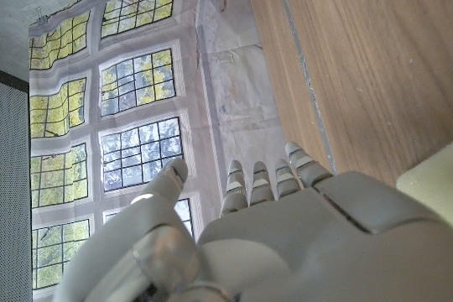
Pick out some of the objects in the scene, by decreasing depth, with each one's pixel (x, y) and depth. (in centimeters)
1. window print fabric backdrop: [96, 137]; 61.3 cm
2. brown wooden panel: [299, 124]; 37.9 cm

